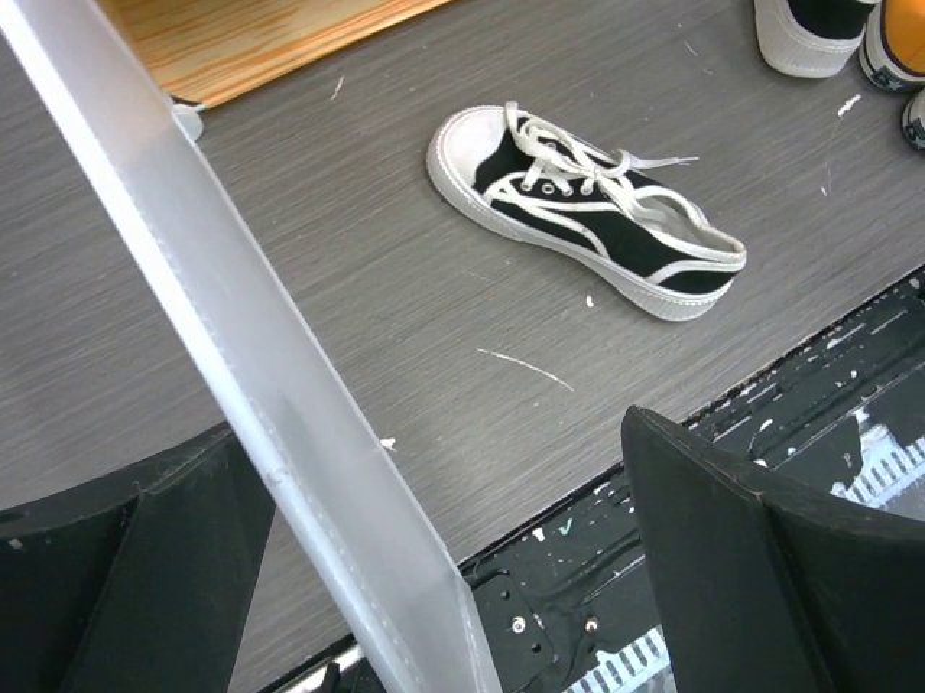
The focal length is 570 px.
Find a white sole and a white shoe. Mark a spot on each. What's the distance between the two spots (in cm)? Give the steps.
White sole: pixel (795, 51), depth ≈ 47.3 cm
White shoe: pixel (518, 173), depth ≈ 41.0 cm
Gap across the image ≈ 27.3 cm
Depth gap = 47.3 − 41.0 = 6.3 cm
Total distance = √(gap across the image² + depth gap²) = √(27.3² + 6.3²) = 28.0 cm
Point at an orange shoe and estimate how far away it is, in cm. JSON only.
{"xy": [891, 54], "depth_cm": 48.1}
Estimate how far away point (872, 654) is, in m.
0.063
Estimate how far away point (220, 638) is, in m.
0.107
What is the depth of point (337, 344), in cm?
42.0
